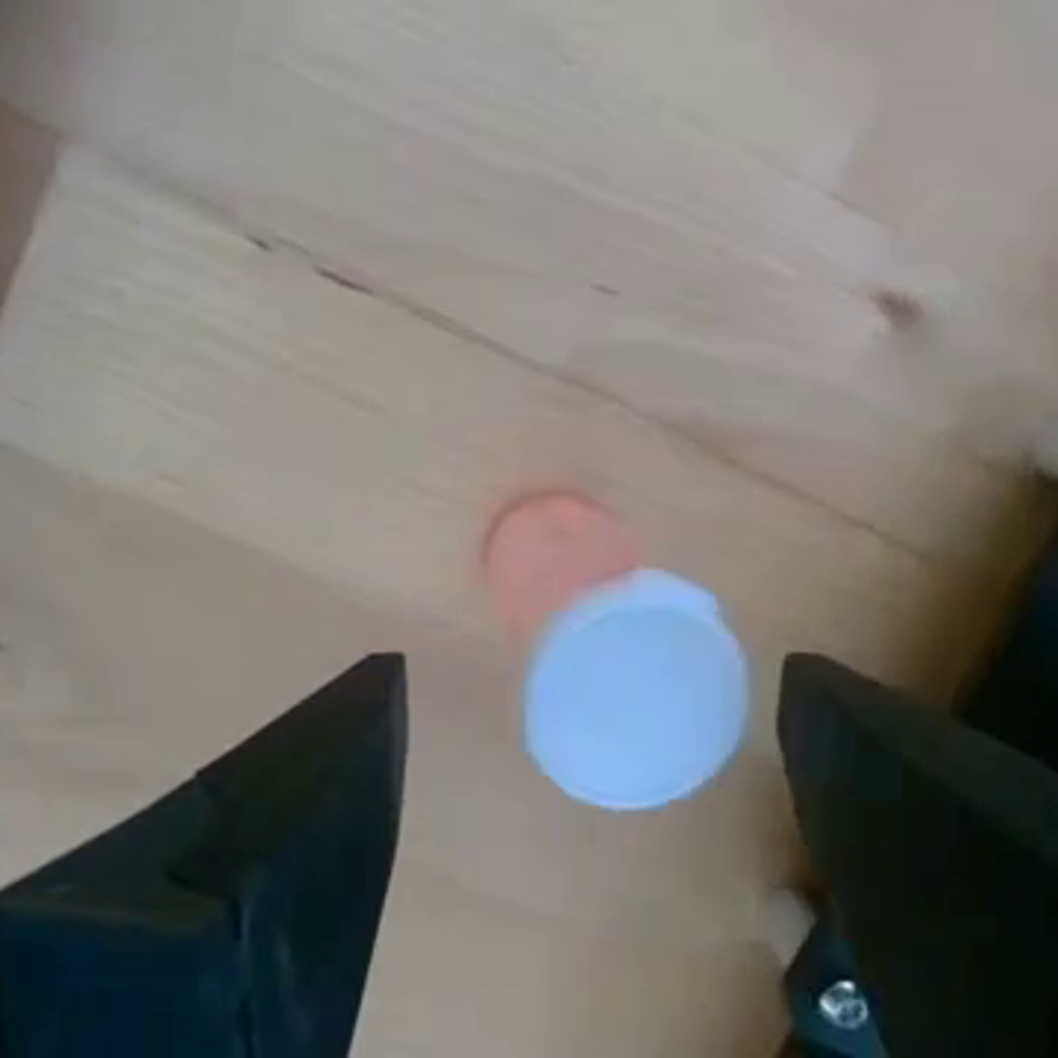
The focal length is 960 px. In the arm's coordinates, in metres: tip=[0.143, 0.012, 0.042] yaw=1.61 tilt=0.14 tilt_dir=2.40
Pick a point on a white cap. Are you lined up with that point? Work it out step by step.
White cap: pixel (639, 665)
Spot straight below the gripper: (617, 683)
Offset right in the image ≈ 0.003 m
Offset up in the image ≈ 0.002 m
Image right, in the arm's axes = (cos(yaw), sin(yaw)) = (cos(1.61), sin(1.61)) = (-0.039, 0.999)
Image up, in the arm's axes = (-sin(yaw), cos(yaw)) = (-0.999, -0.039)
Move = offset right · image right + offset up · image up = 0.003 · (-0.039, 0.999) + 0.002 · (-0.999, -0.039) = (-0.002, 0.003) m
Target = tip + move = (0.143, 0.012) + (-0.002, 0.003) = (0.141, 0.015) m
Distance to move = √((-0.002)² + 0.003²) = 0.004 m
Lined up (within 0.02 m)? 0.004 < 0.02, so yes
